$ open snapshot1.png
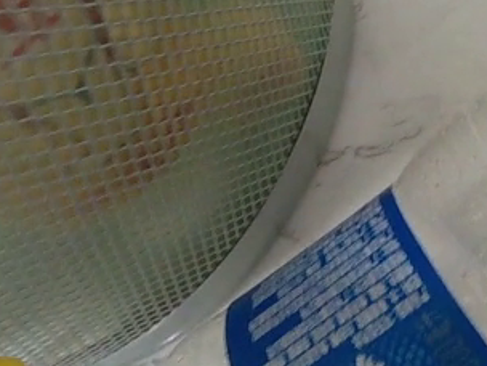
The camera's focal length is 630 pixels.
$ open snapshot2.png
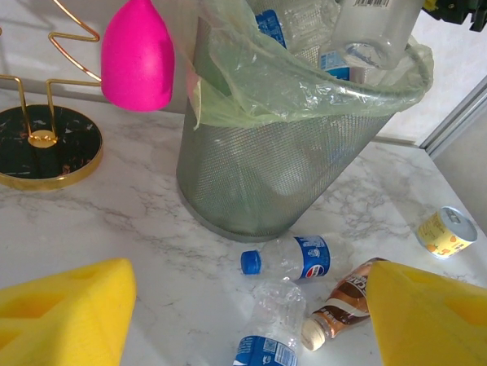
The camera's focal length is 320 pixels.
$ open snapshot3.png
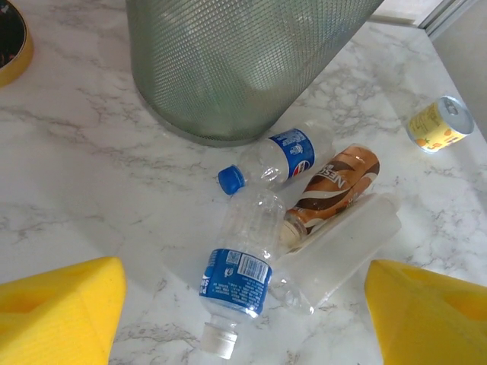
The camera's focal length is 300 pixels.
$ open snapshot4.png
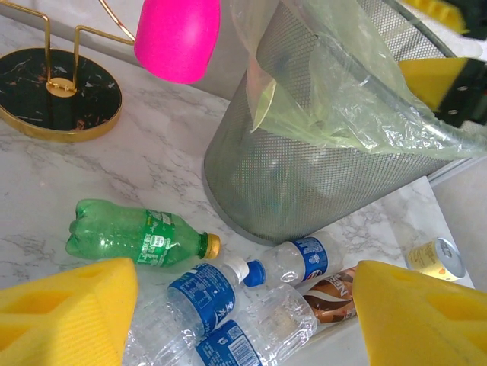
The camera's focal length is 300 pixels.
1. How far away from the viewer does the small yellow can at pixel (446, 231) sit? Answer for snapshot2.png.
540 mm
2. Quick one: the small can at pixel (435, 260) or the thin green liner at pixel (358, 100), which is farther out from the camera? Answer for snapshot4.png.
the small can
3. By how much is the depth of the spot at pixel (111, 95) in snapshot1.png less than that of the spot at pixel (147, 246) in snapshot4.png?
196 mm
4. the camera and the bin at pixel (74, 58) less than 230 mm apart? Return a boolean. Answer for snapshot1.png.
true
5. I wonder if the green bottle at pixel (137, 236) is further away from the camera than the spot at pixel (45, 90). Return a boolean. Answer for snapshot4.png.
false
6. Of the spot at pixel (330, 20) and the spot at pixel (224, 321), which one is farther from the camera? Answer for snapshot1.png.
the spot at pixel (330, 20)
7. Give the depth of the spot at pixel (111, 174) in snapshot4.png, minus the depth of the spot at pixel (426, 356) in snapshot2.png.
321 mm
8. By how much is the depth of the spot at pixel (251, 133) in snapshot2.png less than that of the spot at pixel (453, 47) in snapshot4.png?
53 mm
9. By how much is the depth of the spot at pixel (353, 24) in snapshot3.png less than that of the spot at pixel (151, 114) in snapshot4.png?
236 mm
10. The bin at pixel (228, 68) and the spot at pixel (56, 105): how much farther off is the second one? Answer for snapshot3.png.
88 mm
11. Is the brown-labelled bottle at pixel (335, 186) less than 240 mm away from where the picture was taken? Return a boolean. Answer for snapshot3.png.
false
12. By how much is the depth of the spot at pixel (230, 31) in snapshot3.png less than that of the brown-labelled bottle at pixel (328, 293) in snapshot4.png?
167 mm
